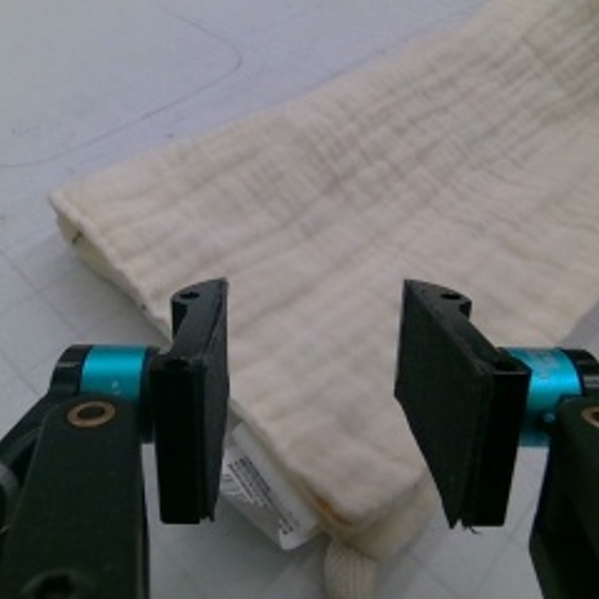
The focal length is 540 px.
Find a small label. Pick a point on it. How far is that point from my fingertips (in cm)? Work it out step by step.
Where the fingertips would meet: at (308, 334), depth ≈ 11.4 cm
Small label: at (258, 487), depth ≈ 13.3 cm
Ahead = object depth - fingertip depth = 13.3 - 11.4 = 1.9 cm
Right of the fingertips ≈ -1.1 cm
Down from the fingertips ≈ 3.9 cm
Total distance = √(ahead² + right² + down²) = √(1.9² + (-1.1)² + 3.9²) = 4.5 cm
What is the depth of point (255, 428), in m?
0.14
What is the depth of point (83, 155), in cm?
21.6
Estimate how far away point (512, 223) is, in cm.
20.4
